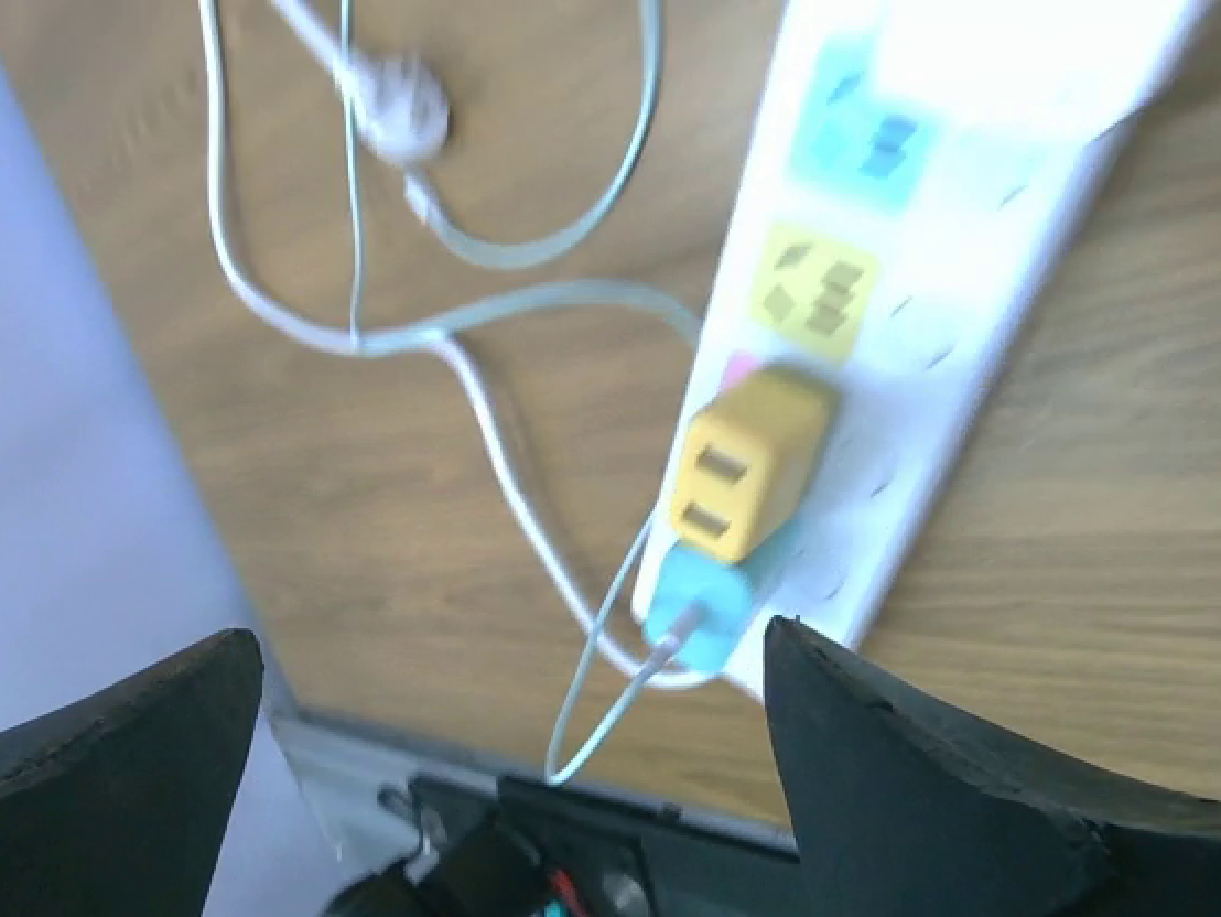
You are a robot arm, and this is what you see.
To put the teal plug seen at [728, 594] where the long white power strip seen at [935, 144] is, should it go right or left in the photo?
(A) left (B) right
-> B
As seen in the frame, should the yellow plug seen at [752, 441] be carried up or down to reach the long white power strip?
(A) up (B) down
-> A
Using the yellow plug seen at [752, 441] as the anchor, which vertical direction in the image is the teal plug seen at [728, 594]? Pick up or down.
(A) down (B) up
-> A
